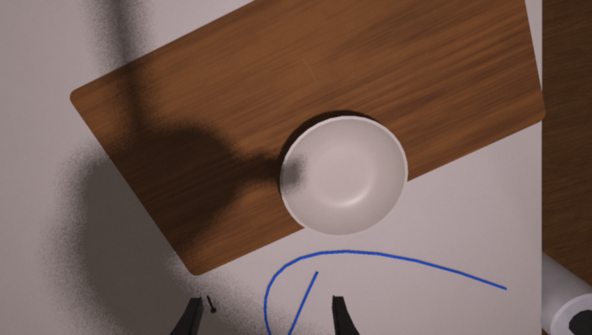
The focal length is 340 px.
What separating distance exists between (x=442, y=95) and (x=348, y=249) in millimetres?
207

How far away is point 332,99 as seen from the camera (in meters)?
0.351

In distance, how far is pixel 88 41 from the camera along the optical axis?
313mm

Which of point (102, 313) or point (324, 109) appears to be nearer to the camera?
point (324, 109)

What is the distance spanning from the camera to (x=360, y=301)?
1.449ft

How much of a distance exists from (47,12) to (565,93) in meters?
1.368

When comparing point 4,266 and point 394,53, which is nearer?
point 394,53

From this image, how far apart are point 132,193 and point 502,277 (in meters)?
0.475

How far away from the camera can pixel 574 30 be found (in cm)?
103.9

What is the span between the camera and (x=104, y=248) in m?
0.383

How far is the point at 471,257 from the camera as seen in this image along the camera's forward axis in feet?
1.427

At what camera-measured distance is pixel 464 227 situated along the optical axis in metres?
0.419

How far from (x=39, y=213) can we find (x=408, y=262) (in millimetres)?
429

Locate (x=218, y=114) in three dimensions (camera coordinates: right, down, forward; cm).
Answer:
(-7.9, -5.4, 34.6)

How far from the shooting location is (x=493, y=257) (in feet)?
1.438

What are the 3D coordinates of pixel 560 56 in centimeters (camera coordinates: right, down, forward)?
(83.0, -35.0, 106.1)

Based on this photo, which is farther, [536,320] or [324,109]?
[536,320]

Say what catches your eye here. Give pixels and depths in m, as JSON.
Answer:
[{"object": "bowl", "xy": [343, 176], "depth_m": 0.377}, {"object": "bolt", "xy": [212, 308], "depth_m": 0.418}]
